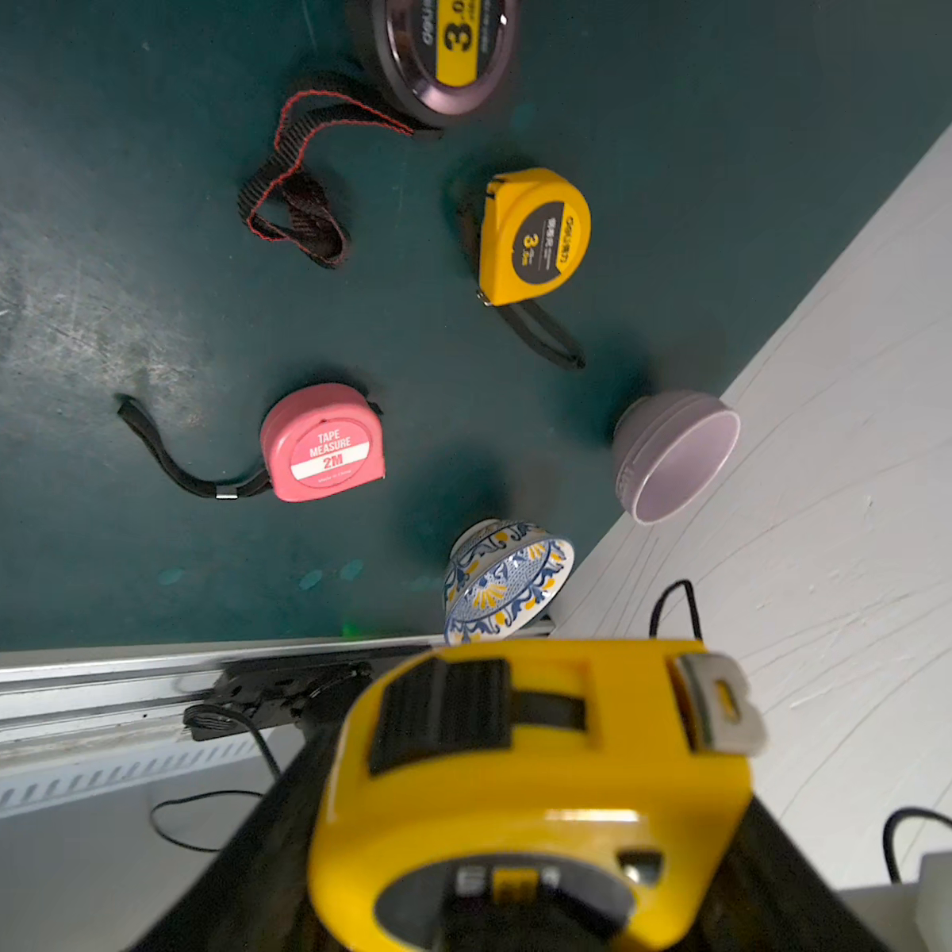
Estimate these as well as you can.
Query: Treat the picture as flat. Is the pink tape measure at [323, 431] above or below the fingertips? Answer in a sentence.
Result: The pink tape measure at [323, 431] appears above the fingertips in the picture.
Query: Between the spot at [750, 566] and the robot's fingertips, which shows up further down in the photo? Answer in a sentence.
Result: In the photo, the robot's fingertips appear further down.
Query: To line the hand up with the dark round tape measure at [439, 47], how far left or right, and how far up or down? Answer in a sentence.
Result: Correction is 0.024 metres to the left and 0.122 metres up.
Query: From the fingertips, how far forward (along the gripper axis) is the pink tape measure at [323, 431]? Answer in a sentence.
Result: That'd be 0.179 metres.
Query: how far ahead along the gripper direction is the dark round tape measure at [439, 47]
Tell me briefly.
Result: Around 0.148 metres forward.
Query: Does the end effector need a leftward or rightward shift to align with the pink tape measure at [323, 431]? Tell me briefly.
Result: Left, that's it.
